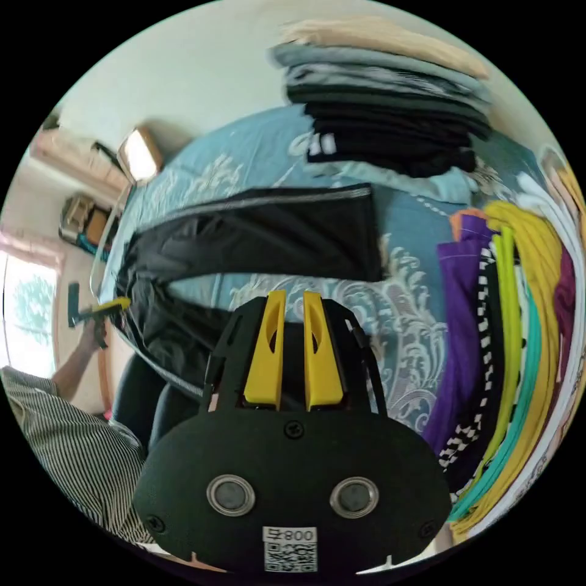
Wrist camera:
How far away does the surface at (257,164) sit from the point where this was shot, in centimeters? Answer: 39.5 centimeters.
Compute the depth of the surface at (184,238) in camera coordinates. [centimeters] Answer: The depth is 42.0 centimeters.
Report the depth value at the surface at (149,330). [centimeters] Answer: About 39.9 centimeters.
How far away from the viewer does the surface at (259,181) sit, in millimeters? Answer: Its depth is about 379 millimeters.
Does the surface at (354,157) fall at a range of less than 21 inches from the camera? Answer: yes
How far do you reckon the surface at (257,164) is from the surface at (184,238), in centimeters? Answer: I'd say 29.8 centimeters.
